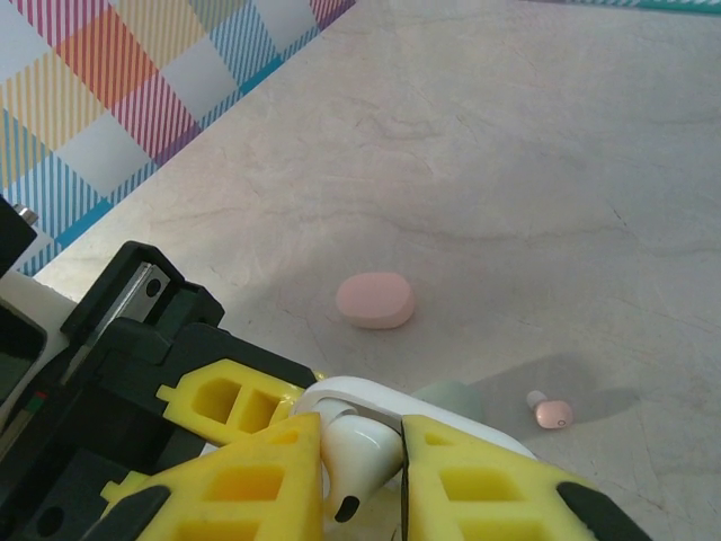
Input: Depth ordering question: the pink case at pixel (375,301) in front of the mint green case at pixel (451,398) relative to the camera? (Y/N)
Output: N
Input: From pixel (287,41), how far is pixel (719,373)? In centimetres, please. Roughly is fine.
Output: 70 centimetres
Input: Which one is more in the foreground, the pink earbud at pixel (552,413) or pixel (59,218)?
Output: the pink earbud at pixel (552,413)
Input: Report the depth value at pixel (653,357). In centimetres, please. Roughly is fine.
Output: 27 centimetres
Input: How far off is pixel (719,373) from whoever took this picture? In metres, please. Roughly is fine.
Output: 0.26 metres
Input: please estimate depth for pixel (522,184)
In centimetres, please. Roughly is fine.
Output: 38 centimetres
